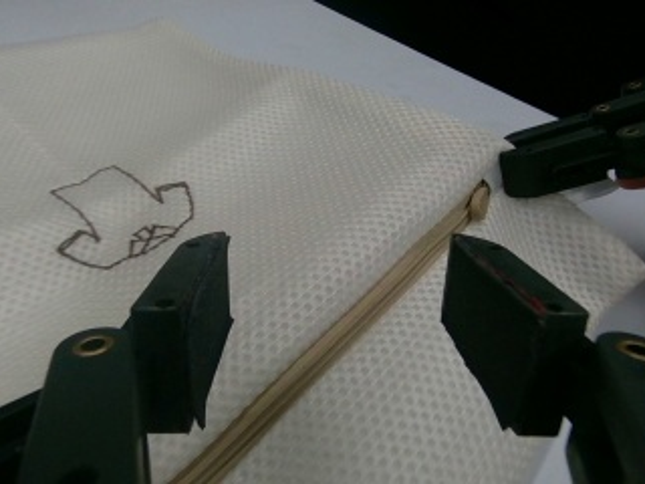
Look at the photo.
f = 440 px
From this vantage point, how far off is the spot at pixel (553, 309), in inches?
2.8 in
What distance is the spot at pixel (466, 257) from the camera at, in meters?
0.092 m
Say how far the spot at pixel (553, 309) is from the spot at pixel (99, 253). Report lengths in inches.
6.8 in
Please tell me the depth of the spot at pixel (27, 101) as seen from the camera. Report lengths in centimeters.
24.1 cm
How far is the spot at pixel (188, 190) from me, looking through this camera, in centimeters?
21.9 cm
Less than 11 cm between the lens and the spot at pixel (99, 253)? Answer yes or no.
no
